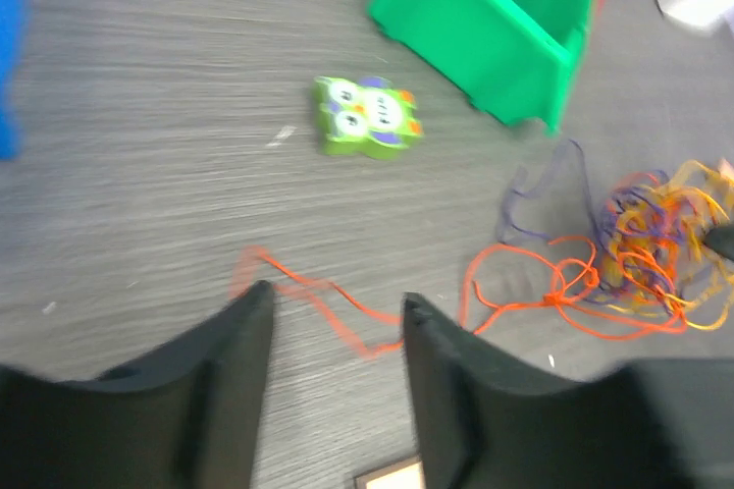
Query: Find the true width of the green owl-shaped toy.
Options: 1.3 inches | 5.5 inches | 2.6 inches
Result: 2.6 inches
Query: Using depth, how far is the green plastic bin at [504, 46] from the green owl-shaped toy at [369, 126]?
Options: 2.1 inches | 4.5 inches
Result: 4.5 inches
